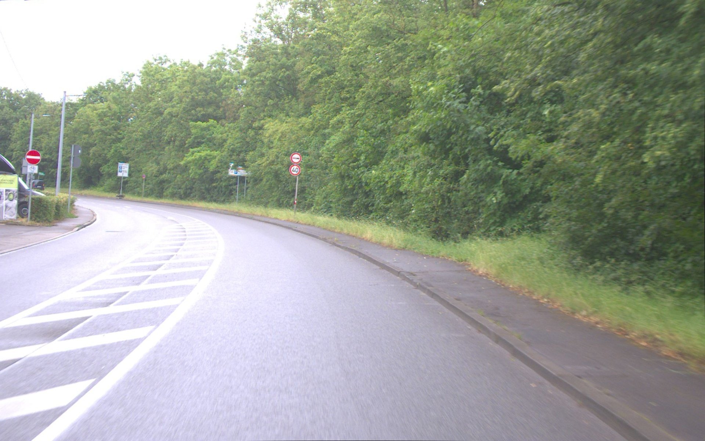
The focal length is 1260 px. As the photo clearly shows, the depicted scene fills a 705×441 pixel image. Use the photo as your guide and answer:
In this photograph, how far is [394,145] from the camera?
50814 mm

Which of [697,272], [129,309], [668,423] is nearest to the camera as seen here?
[668,423]

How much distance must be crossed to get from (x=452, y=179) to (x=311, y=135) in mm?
42671

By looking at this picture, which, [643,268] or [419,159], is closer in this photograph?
[643,268]

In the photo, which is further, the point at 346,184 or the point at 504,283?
the point at 346,184

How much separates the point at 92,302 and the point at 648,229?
9302 millimetres

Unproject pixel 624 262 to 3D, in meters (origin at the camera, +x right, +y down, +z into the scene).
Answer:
(4.42, 0.75, 20.28)

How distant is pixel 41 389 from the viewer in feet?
32.7

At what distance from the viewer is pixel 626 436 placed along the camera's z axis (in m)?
8.21

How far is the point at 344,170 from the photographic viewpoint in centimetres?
5909

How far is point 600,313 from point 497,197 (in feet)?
48.5

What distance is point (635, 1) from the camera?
16.4 metres

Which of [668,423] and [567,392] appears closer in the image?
[668,423]

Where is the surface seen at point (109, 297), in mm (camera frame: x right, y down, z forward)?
(-3585, 1199, 18770)

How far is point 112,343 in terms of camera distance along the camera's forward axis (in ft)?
43.1

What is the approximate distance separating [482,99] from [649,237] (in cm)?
1018

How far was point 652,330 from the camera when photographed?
13057mm

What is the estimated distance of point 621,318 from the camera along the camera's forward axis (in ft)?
47.1

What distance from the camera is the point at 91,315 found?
634 inches

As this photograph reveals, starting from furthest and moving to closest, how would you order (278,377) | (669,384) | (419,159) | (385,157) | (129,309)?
(385,157) → (419,159) → (129,309) → (278,377) → (669,384)

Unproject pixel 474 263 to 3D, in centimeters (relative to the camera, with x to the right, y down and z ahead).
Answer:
(262, 99, 2650)

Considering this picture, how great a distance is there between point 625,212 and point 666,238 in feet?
5.63

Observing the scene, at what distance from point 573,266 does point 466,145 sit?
1368 cm
